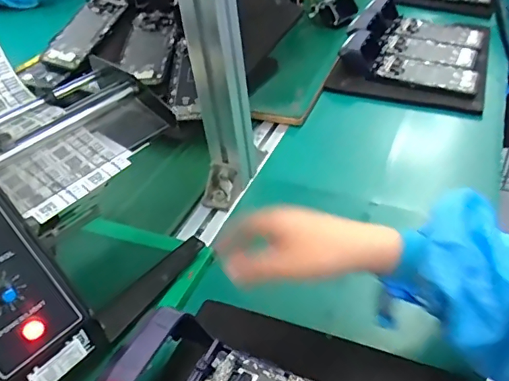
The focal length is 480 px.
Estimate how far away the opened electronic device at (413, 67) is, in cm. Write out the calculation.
Edge pixels: (343, 44), (476, 93)
Real size ~ 23.0 cm
Size in pixels = sqrt((476 - 343)**2 + (93 - 44)**2) = 142 px
Depth = focal length * real size / size in pixels = 480 * 23.0 / 142 = 77.7 cm
